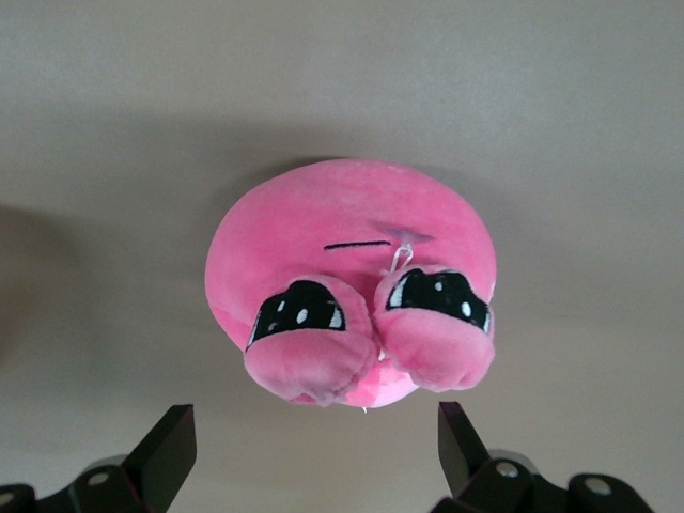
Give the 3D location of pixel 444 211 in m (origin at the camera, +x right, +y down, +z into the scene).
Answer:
(0.055, -0.026, 0.229)

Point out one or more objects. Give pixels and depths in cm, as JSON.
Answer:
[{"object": "toy", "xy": [353, 278], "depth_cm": 19.7}]

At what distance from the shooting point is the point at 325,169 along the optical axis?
25.1 centimetres

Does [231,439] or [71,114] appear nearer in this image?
[71,114]

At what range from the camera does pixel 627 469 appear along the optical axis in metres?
0.41

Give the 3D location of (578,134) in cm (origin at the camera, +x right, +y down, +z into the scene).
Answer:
(17.5, -9.3, 30.7)

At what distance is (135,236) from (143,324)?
3.23 inches

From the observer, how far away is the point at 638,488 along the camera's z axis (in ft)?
1.36

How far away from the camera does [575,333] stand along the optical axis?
36.1cm

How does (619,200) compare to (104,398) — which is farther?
(104,398)

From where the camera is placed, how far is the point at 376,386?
18.3 cm

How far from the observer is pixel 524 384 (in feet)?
1.25

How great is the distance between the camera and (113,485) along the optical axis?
0.10 meters

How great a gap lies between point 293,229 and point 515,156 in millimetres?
194

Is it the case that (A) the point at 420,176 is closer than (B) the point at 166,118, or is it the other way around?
(A) the point at 420,176

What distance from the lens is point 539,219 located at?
1.079 ft

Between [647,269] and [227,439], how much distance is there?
412mm

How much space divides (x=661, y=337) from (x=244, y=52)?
417 mm
